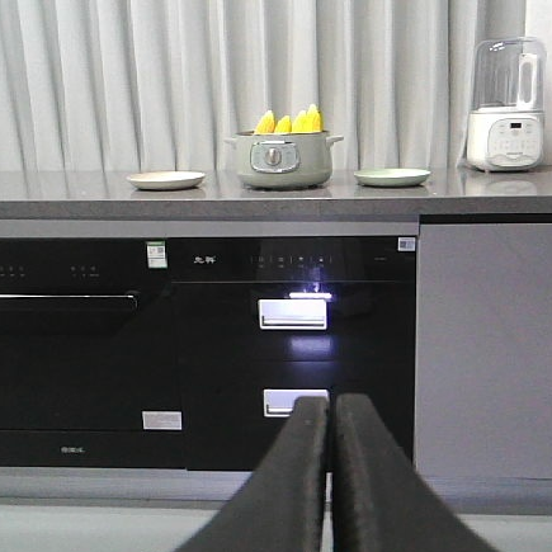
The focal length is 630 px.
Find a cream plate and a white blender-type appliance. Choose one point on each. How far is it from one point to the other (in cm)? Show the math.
Cream plate: at (149, 178), depth: about 163.8 cm
White blender-type appliance: at (504, 142), depth: about 174.9 cm
Gap in the image plane: about 95.4 cm
Depth gap = 174.9 - 163.8 = 11.1 cm
Total distance = sqrt(gap in the image plane^2 + depth gap^2) = sqrt(95.4^2 + 11.1^2) = 96.0 cm
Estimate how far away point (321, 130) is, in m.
1.614
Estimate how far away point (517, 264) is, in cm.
142.5
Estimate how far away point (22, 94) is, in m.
2.030
